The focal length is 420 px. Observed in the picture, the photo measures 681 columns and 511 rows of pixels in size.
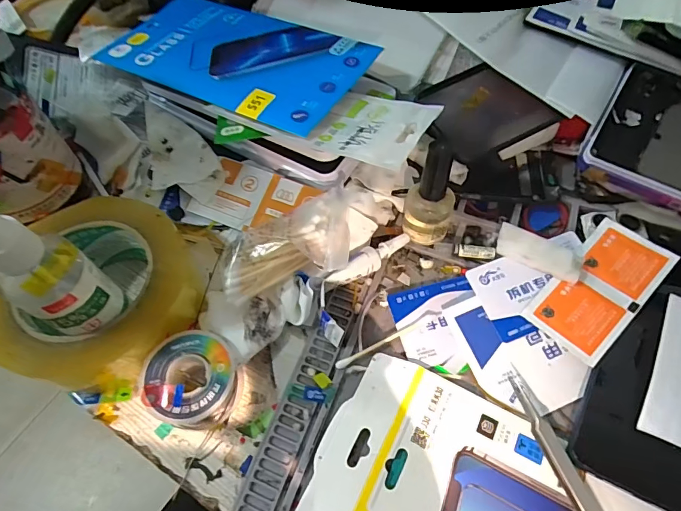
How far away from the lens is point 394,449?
235 mm

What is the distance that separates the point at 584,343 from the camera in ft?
0.844

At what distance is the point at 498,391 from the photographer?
0.845ft

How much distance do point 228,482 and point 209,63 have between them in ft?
0.987

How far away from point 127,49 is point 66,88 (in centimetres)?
8.2

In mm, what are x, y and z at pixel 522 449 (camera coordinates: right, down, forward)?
(104, 111, 237)

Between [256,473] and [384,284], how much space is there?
5.67 inches

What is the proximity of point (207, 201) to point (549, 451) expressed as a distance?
276mm

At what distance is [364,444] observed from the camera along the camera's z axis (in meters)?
0.237

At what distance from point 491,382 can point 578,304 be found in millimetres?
76

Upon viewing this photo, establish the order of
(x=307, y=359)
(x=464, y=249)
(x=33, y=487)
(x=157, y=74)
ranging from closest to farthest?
(x=307, y=359)
(x=464, y=249)
(x=157, y=74)
(x=33, y=487)

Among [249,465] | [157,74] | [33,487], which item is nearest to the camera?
[249,465]

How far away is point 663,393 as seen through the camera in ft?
0.732

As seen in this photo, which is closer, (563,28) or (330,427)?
(330,427)

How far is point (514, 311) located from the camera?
0.274 meters

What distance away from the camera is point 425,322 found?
27.9 cm

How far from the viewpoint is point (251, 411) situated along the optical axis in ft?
0.854

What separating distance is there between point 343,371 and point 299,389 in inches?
1.16

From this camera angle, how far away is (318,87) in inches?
11.96

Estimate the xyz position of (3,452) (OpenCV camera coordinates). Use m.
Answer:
(-0.748, 0.437, 0.912)

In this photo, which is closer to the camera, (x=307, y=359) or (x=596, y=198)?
(x=307, y=359)

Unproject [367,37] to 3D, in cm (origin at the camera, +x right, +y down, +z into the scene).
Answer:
(2.2, -18.3, 35.7)

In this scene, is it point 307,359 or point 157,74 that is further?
point 157,74
